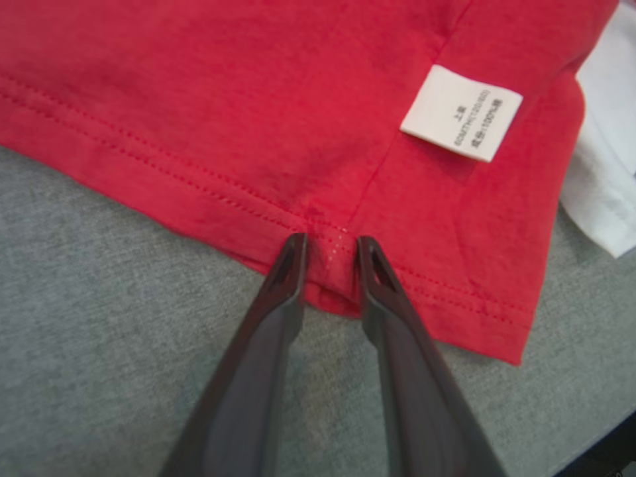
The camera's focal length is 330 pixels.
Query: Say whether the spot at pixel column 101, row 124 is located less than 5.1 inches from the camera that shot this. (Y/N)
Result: Y.
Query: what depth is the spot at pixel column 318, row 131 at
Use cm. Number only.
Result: 10
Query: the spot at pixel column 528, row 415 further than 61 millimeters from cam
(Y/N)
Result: Y.
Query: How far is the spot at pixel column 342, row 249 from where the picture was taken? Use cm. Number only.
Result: 10
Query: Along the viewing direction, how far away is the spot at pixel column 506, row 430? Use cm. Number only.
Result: 11
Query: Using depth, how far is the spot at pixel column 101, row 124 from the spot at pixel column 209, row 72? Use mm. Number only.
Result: 36
